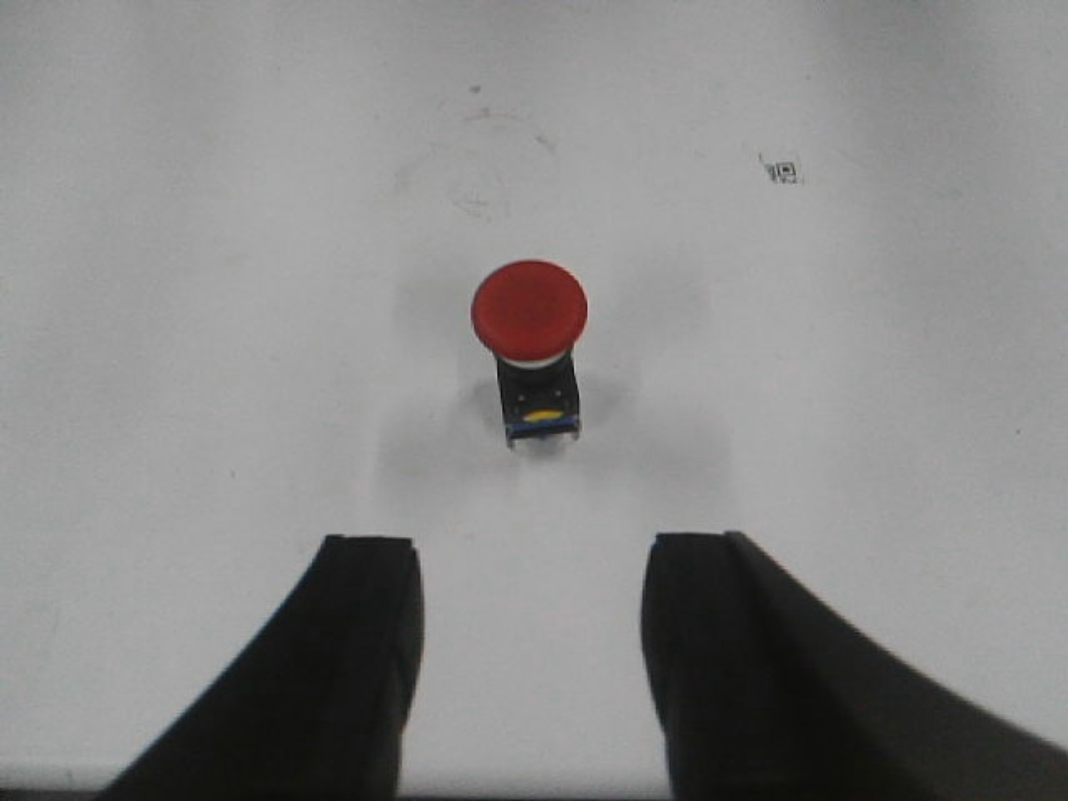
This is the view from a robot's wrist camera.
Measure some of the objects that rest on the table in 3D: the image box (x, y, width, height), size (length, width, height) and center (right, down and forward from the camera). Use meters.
small bottle with red cap: [471, 260, 116, 187]; [0.040, 0.036, 0.076]; [0.000, -0.012, 0.304] m

